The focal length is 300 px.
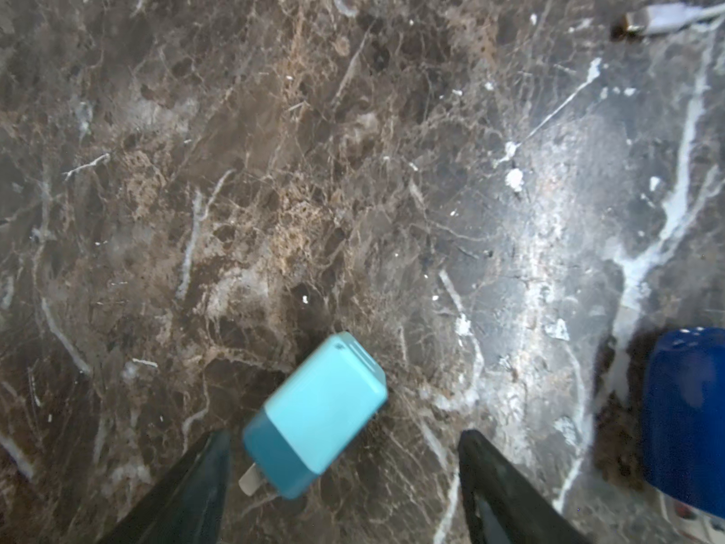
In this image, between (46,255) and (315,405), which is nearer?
(315,405)

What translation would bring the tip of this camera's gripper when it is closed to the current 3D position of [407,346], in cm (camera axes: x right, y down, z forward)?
(2.6, -1.9, 4.1)

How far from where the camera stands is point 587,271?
0.450 ft

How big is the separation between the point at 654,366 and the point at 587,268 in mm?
40

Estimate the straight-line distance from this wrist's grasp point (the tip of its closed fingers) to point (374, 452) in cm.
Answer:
4.7

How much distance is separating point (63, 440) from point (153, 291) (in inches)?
3.10

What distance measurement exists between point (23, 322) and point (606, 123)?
28.2 centimetres

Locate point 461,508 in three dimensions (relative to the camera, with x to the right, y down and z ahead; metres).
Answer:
(0.041, 0.095, 0.134)

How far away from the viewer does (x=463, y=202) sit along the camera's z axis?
138mm

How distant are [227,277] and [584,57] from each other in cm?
18.4

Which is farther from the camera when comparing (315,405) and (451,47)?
(451,47)

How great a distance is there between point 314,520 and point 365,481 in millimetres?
28

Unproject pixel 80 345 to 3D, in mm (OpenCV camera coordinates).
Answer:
(-134, 33, 136)

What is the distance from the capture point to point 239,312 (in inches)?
5.37

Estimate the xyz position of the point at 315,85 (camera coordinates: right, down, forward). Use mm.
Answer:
(-22, -81, 140)

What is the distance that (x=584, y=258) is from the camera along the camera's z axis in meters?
0.14

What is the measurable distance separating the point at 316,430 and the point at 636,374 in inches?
5.33

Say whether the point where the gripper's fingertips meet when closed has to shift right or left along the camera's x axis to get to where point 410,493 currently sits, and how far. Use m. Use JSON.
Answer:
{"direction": "right", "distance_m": 0.027}

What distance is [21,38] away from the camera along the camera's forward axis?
0.14 metres

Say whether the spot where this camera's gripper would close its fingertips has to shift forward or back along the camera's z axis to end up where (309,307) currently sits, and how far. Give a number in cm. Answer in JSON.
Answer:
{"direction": "forward", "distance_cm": 4.1}

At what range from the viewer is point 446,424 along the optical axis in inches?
5.31

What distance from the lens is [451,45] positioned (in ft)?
0.46

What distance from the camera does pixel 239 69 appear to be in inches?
5.53

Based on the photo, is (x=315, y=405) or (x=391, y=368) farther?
(x=391, y=368)

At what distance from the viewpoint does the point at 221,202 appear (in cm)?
13.8
